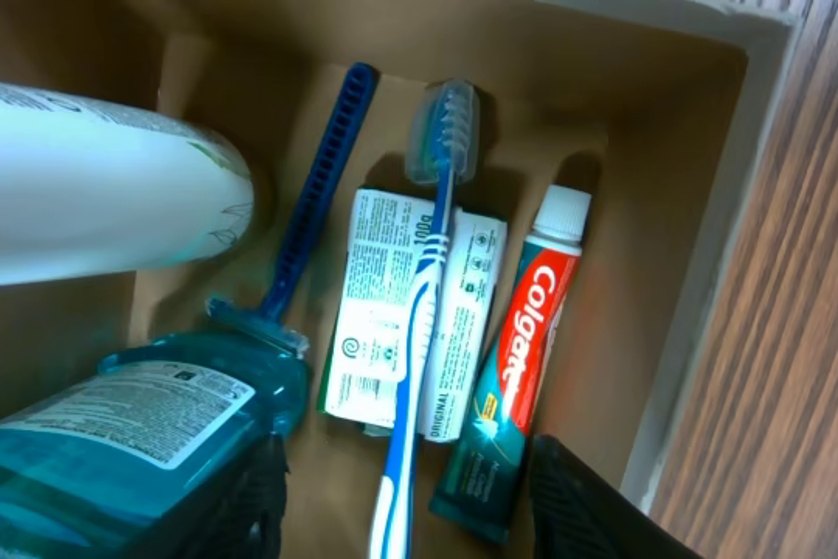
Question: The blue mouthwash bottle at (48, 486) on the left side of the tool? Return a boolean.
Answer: True

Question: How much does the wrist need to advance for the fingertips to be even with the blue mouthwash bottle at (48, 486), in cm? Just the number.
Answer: 0.6

